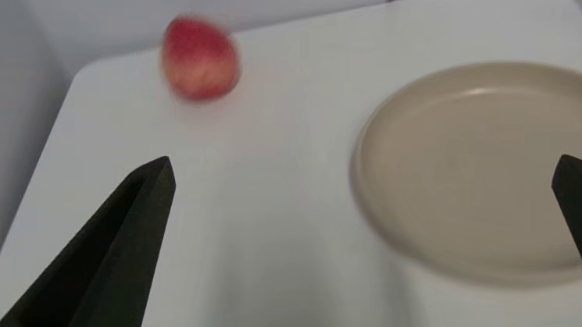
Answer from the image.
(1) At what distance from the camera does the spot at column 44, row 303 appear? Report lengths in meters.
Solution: 0.08 m
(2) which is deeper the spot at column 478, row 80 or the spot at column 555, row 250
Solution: the spot at column 478, row 80
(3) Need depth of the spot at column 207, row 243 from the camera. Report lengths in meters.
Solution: 0.37 m
